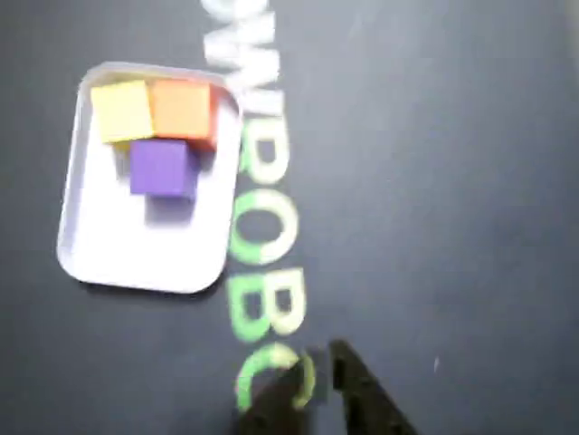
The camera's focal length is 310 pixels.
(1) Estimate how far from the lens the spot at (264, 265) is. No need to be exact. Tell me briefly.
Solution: It's roughly 16 cm from the lens.
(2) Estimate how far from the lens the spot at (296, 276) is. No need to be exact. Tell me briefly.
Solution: It's roughly 17 cm from the lens.
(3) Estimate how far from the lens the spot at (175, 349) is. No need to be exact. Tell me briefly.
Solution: It's roughly 16 cm from the lens.
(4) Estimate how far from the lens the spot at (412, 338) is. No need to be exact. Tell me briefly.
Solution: It's roughly 17 cm from the lens.
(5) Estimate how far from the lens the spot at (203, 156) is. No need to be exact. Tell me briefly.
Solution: It's roughly 16 cm from the lens.
